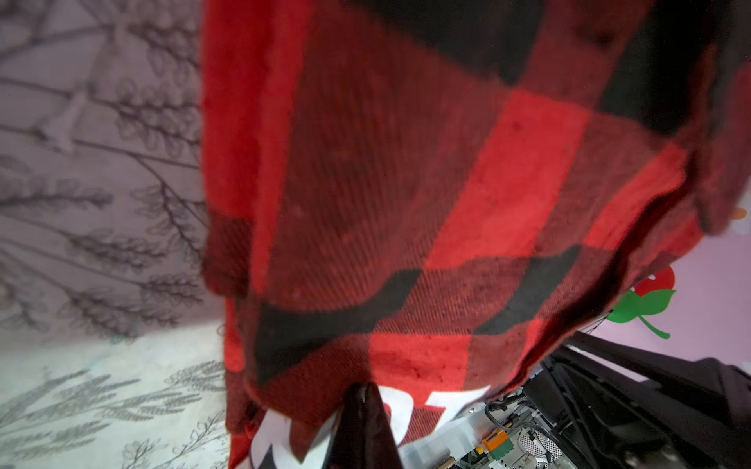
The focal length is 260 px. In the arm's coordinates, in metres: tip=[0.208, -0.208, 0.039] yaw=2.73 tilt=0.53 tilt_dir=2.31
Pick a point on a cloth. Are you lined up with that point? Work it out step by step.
Cloth: at (567, 116)
Going straight down, the gripper lands at: (329, 326)
Error right in the image: about 0.044 m
Error up in the image: about 0.085 m
Image right, in the arm's axes = (cos(yaw), sin(yaw)) = (cos(2.73), sin(2.73)) = (-0.916, 0.400)
Image up, in the arm's axes = (-sin(yaw), cos(yaw)) = (-0.400, -0.916)
Move = error right * image right + error up * image up = 0.044 * (-0.916, 0.400) + 0.085 * (-0.400, -0.916) = (-0.074, -0.060) m
New position = tip + move = (0.208, -0.208) + (-0.074, -0.060) = (0.134, -0.268) m
Distance to move = sqrt((-0.074)^2 + (-0.060)^2) = 0.095 m
Lined up (within 0.02 m)? 0.095 >= 0.02, so no
